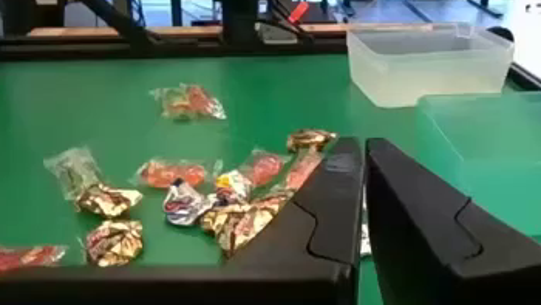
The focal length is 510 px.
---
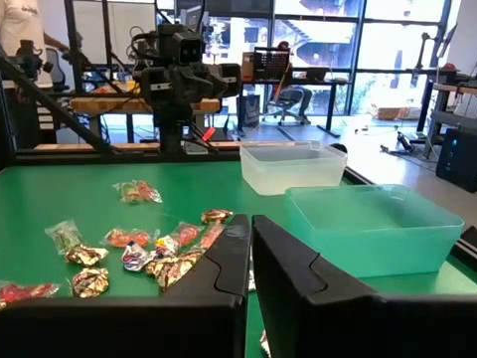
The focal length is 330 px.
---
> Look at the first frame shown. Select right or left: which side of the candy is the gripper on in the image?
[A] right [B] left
A
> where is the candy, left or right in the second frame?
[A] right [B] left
B
